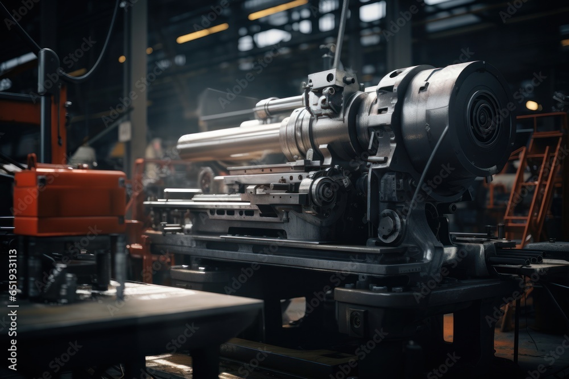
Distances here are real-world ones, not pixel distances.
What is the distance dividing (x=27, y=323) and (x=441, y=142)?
6.79 ft

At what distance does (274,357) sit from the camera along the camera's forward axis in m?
3.15

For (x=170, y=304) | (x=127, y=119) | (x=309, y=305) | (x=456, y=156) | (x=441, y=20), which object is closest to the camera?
(x=170, y=304)

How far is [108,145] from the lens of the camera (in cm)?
1407

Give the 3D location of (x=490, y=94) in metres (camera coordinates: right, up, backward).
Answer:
(1.17, 0.54, -2.94)

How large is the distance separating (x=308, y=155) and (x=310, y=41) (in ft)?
21.3

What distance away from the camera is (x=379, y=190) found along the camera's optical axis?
2826 mm

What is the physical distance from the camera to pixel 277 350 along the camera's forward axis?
3.22m

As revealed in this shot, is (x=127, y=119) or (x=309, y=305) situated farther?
(x=127, y=119)

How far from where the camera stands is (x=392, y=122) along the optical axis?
9.14ft

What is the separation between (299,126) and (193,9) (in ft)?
26.9

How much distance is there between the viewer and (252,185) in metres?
3.43

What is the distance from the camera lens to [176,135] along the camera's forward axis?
14.2m

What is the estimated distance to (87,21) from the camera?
8.60 m

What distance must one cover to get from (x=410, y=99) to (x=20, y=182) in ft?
6.43

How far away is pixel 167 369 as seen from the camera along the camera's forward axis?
10.9ft

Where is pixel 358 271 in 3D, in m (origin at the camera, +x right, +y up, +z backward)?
(0.38, -0.43, -2.68)

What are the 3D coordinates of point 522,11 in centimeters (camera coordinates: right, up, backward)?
(363, 272, -792)

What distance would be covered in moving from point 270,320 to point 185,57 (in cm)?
936

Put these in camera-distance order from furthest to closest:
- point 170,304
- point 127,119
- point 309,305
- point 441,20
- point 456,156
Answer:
point 441,20, point 127,119, point 309,305, point 456,156, point 170,304

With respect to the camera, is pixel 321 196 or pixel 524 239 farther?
pixel 524 239

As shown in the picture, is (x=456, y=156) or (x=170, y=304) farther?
(x=456, y=156)

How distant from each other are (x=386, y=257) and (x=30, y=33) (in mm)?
9378
